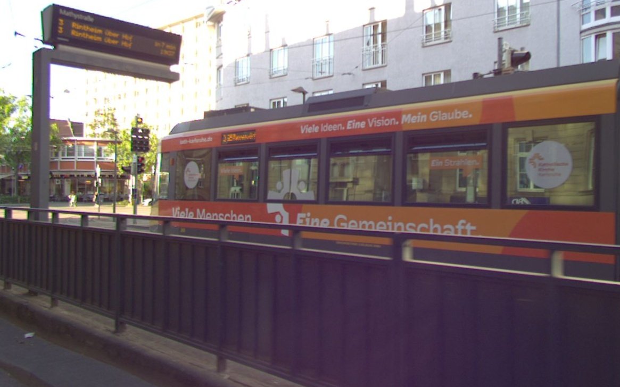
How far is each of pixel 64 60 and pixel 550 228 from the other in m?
6.65

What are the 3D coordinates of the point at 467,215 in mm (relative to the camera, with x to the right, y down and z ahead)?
(2444, 320, 8084)

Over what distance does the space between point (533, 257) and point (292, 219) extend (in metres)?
4.92

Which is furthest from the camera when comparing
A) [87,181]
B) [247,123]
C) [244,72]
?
[87,181]

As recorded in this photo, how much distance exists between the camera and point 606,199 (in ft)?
22.0

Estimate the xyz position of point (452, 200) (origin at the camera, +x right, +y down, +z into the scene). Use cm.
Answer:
(229, 11, 835)

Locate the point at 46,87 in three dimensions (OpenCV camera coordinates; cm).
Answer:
(-292, -115, 605)

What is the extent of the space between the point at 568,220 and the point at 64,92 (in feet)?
125

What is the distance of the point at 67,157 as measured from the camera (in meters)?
72.6

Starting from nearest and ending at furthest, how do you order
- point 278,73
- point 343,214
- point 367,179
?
point 343,214, point 367,179, point 278,73

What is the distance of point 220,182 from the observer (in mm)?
12507

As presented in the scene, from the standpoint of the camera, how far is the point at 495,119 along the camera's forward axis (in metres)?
7.82

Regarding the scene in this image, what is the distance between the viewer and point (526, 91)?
24.7ft

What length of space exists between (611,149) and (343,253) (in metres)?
4.80

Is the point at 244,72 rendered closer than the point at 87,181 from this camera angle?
Yes

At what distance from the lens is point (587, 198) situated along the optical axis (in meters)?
7.07

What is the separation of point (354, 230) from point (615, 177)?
4.44m

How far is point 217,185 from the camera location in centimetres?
1251

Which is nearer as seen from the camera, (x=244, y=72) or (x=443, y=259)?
(x=443, y=259)

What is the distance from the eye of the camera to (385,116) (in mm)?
9251

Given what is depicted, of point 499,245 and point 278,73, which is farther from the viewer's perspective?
point 278,73

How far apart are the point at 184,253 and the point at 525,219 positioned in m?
8.15

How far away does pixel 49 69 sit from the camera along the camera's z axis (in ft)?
19.8
